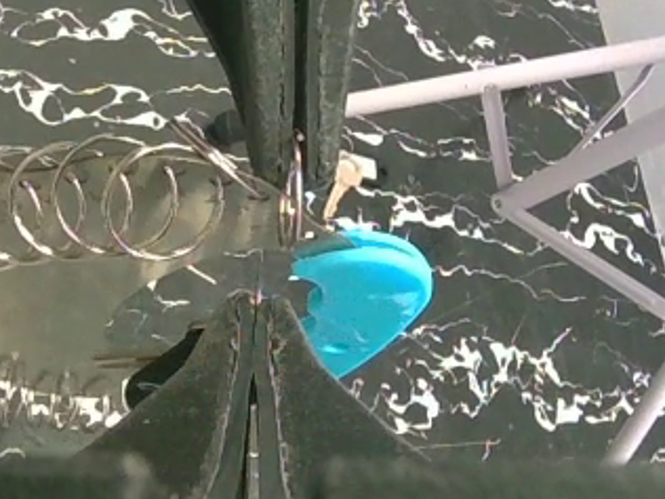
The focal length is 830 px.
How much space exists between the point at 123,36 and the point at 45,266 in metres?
0.331

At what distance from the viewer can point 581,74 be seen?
437mm

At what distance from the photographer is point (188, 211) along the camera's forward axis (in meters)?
0.168

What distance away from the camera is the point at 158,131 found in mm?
463

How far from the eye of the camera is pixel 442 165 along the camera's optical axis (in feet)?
2.013

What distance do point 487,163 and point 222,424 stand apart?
0.582 m

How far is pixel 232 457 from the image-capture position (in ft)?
0.258

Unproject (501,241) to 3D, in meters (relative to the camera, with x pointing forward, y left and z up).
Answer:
(0.626, -0.124, 0.007)

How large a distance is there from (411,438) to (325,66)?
1.291 feet

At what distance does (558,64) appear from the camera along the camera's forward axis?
17.16 inches

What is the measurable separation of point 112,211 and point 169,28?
35.3cm

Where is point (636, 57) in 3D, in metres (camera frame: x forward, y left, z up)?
(0.427, -0.154, 0.098)

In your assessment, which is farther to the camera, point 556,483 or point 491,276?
point 491,276

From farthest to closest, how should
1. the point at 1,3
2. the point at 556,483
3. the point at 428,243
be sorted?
the point at 428,243 → the point at 1,3 → the point at 556,483

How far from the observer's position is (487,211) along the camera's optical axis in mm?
627

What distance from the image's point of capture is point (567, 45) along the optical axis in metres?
0.793

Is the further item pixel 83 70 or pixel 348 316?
pixel 83 70

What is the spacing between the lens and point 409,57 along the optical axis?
0.634 m

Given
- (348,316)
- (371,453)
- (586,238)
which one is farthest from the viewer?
(586,238)

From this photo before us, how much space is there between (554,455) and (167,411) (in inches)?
20.93

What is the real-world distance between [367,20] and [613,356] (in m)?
0.322

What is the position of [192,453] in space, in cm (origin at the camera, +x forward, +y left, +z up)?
(7.9, 1.3, -1.9)

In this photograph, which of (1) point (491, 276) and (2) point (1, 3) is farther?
(1) point (491, 276)
